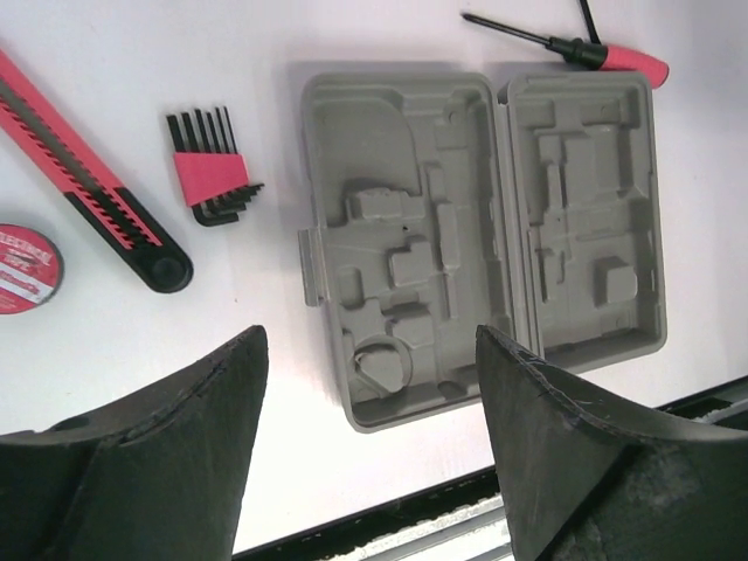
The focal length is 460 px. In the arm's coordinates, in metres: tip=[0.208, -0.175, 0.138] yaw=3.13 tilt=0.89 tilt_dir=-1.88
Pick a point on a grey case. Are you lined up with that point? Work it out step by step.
Grey case: at (471, 209)
Where the gripper would land if it went straight down: (300, 305)
Offset right in the picture ~ 0.108 m
Offset up in the picture ~ 0.059 m
Picture right, in the arm's axes = (cos(yaw), sin(yaw)) = (cos(3.13), sin(3.13)) = (-1.000, 0.012)
Picture up, in the arm's axes = (-sin(yaw), cos(yaw)) = (-0.012, -1.000)
Move = offset right * picture right + offset up * picture up = 0.108 * (-1.000, 0.012) + 0.059 * (-0.012, -1.000) = (-0.109, -0.058) m
Target = tip + move = (0.208, -0.175) + (-0.109, -0.058) = (0.099, -0.233) m
Length of the move = sqrt((-0.109)**2 + (-0.058)**2) = 0.123 m
Lined up (within 0.02 m)? 0.123 >= 0.02, so no
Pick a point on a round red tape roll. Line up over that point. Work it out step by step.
Round red tape roll: at (29, 257)
Where the gripper would land if it went straight down: (300, 305)
Offset right in the picture ~ -0.130 m
Offset up in the picture ~ 0.029 m
Picture right, in the arm's axes = (cos(yaw), sin(yaw)) = (cos(3.13), sin(3.13)) = (-1.000, 0.012)
Picture up, in the arm's axes = (-sin(yaw), cos(yaw)) = (-0.012, -1.000)
Move = offset right * picture right + offset up * picture up = -0.130 * (-1.000, 0.012) + 0.029 * (-0.012, -1.000) = (0.130, -0.031) m
Target = tip + move = (0.208, -0.175) + (0.130, -0.031) = (0.338, -0.206) m
Length of the move = sqrt(0.130**2 + (-0.031)**2) = 0.134 m
Lined up already (within 0.02 m)? 0.134 >= 0.02, so no
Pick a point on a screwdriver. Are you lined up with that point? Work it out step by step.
Screwdriver: at (596, 57)
Where the gripper would land if it went straight down: (300, 305)
Offset right in the picture ~ 0.204 m
Offset up in the picture ~ 0.166 m
Picture right, in the arm's axes = (cos(yaw), sin(yaw)) = (cos(3.13), sin(3.13)) = (-1.000, 0.012)
Picture up, in the arm's axes = (-sin(yaw), cos(yaw)) = (-0.012, -1.000)
Move = offset right * picture right + offset up * picture up = 0.204 * (-1.000, 0.012) + 0.166 * (-0.012, -1.000) = (-0.206, -0.164) m
Target = tip + move = (0.208, -0.175) + (-0.206, -0.164) = (0.002, -0.339) m
Length of the move = sqrt((-0.206)**2 + (-0.164)**2) = 0.263 m
Lined up (within 0.02 m)? 0.263 >= 0.02, so no
